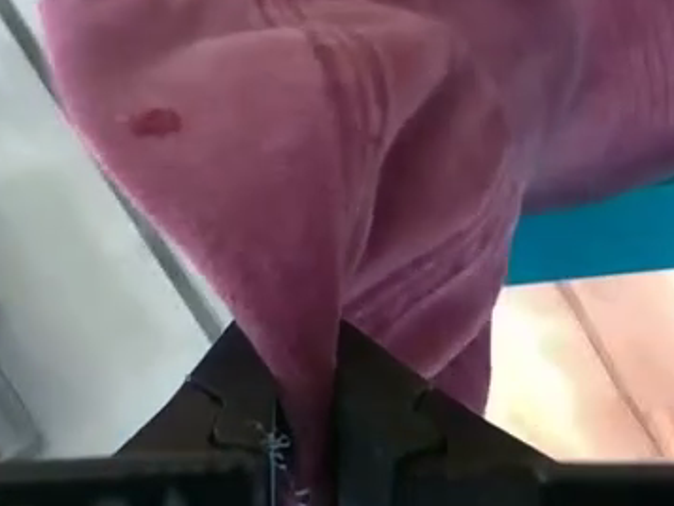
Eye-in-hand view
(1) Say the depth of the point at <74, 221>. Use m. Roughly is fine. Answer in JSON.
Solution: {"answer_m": 1.82}
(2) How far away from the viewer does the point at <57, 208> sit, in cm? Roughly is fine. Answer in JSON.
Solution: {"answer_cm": 183}
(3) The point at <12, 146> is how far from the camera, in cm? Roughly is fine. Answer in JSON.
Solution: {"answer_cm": 179}
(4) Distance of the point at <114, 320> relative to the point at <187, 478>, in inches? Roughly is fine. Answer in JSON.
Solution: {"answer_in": 81}
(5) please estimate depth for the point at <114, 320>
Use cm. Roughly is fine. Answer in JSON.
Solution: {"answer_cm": 196}
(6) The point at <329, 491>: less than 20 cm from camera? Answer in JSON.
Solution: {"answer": true}
